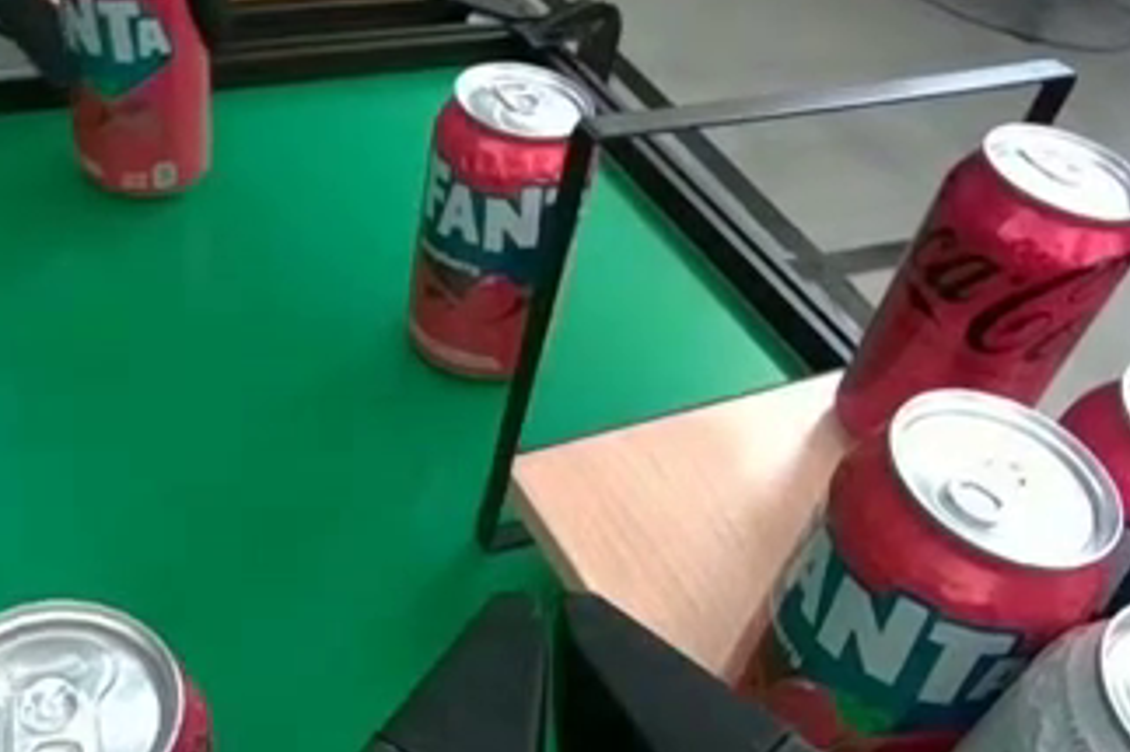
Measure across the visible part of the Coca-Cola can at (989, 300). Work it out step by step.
Actual size ≈ 6.2 cm
Edges: (902, 257), (1074, 343)
Size in the image = √((1074 - 902)² + (343 - 257)²) = 192 px
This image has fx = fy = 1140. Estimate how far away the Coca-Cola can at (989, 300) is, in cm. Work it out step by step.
Depth = focal length · actual size / size in the image = 1140 · 6.2 / 192 = 36.8 cm
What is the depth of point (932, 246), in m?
0.382
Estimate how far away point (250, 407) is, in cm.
47.1
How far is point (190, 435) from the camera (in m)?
0.455
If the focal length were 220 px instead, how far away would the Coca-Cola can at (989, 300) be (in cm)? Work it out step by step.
Depth = focal length · actual size / size in the image = 220 · 6.2 / 192 = 7.1 cm
